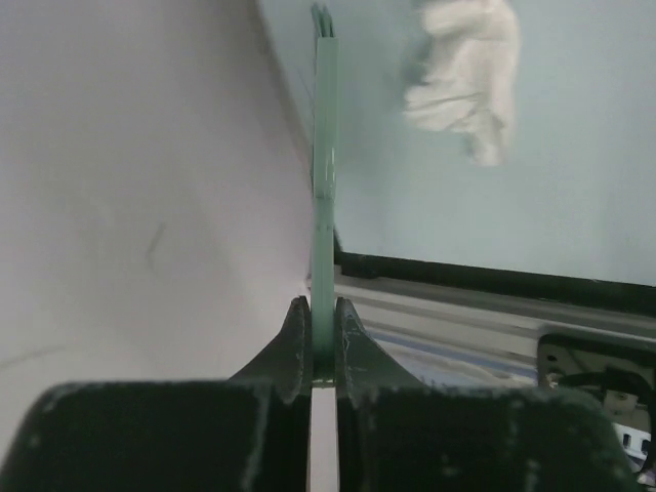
The z-distance from the camera to the surface at 500,213 is 25.1 cm.
distance from the surface at 438,402 to the surface at 509,137 is roughly 21.6 cm
Given the surface at 438,402 and the surface at 110,332, the farther one from the lens is the surface at 110,332.
Comparing the surface at 149,137 with the surface at 509,137, the object at greater depth is the surface at 149,137.
Looking through the camera, the surface at 513,180 is about 23.4 cm away.
The surface at 47,232 appears at a camera distance of 21.5 cm.
The surface at 513,180 and the surface at 110,332 sit about 26.3 cm from each other.
